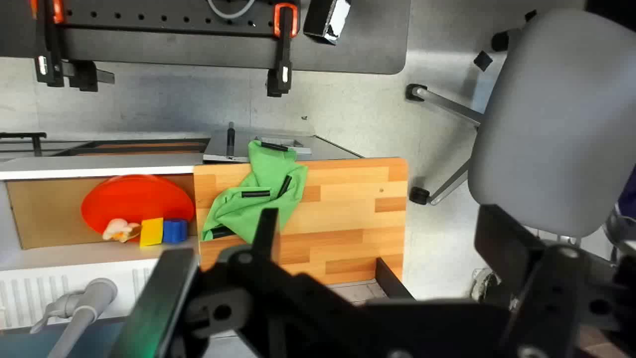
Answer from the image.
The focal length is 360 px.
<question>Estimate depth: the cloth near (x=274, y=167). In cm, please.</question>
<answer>about 61.9 cm</answer>
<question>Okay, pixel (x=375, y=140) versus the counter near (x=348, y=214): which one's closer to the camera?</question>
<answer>the counter near (x=348, y=214)</answer>
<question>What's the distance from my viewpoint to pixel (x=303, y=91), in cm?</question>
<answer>about 116.2 cm</answer>
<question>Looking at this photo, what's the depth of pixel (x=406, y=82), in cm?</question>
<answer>about 122.3 cm</answer>
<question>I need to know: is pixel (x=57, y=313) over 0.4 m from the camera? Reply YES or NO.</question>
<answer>YES</answer>
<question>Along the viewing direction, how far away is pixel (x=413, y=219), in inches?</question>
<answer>about 53.8 in</answer>
